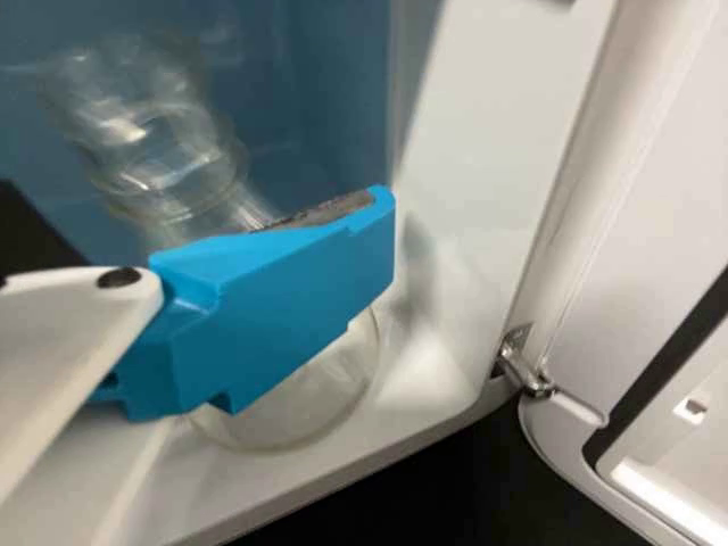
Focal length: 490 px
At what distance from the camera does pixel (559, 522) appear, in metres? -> about 0.197 metres
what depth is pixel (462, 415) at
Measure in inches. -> about 7.9 inches
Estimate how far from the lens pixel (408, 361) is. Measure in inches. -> about 8.3 inches
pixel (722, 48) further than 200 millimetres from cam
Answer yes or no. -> no
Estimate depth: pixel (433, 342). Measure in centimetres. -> about 20.7 centimetres
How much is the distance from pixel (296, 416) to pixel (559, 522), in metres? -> about 0.111 metres
